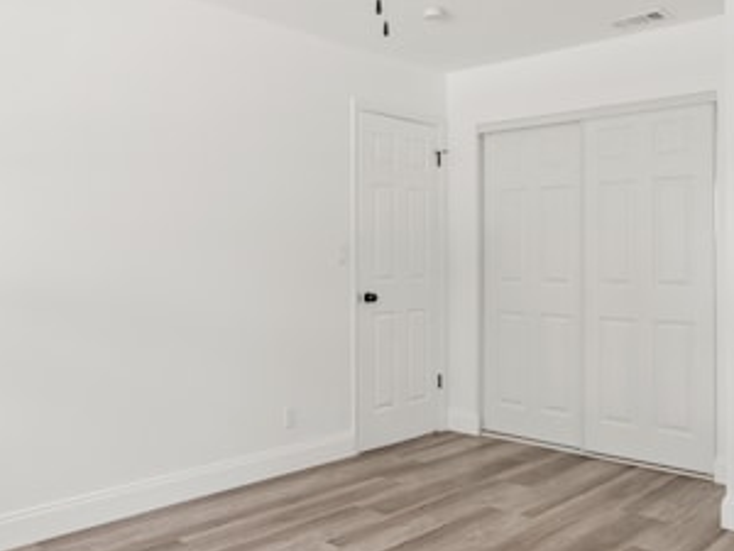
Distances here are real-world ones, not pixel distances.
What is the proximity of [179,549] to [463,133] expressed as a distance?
11.1ft

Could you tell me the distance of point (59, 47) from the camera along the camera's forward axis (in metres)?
3.35

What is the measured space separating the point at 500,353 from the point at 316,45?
2.42m

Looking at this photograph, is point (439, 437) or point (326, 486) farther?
point (439, 437)

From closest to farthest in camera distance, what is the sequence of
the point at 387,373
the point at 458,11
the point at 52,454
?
the point at 52,454
the point at 458,11
the point at 387,373

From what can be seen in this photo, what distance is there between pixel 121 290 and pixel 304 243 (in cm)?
119

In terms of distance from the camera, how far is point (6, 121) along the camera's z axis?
3196 millimetres

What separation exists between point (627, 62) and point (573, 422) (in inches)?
90.3

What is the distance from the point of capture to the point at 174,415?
12.4 feet

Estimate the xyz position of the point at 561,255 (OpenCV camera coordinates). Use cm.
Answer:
(129, -13, 481)

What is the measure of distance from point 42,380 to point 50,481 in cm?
46

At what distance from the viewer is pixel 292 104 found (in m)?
4.33

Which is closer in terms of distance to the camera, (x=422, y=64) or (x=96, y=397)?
(x=96, y=397)

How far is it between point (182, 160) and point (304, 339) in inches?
50.5

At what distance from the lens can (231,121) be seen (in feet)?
13.2

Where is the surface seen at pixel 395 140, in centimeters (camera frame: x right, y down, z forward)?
(19, -91, 495)

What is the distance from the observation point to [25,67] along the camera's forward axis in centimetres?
325

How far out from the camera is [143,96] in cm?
365

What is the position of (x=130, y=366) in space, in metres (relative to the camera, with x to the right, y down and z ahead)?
(-1.16, 0.44, 3.60)

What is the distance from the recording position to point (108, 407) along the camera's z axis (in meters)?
3.52

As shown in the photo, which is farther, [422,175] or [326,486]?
[422,175]

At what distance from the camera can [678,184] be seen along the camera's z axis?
168 inches

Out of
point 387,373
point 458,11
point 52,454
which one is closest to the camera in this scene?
point 52,454
